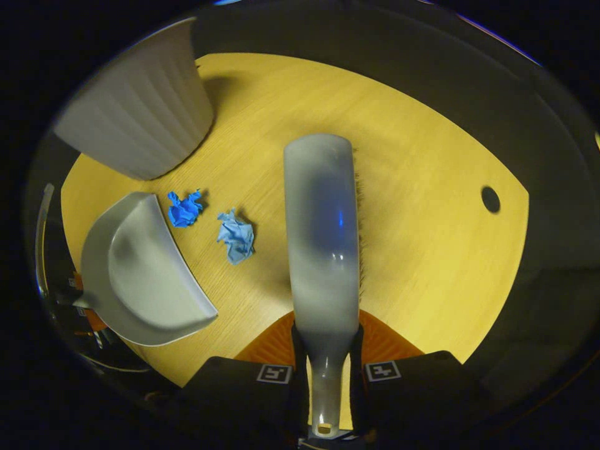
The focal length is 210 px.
### How far are the paper balls seen at 184,209 and the grey broom seen at 322,231 from each other?
19.4 cm.

### Find which of the grey broom seen at 322,231 and the point at 269,240 lies farther from the camera.
The point at 269,240.

### the point at 308,232 vs the point at 430,211, which is further away
The point at 430,211.

### Depth check: which is nearer the camera, the point at 209,151 or the point at 211,345?
The point at 211,345.

### Depth to the paper balls seen at 184,209, please.
21.4 cm.

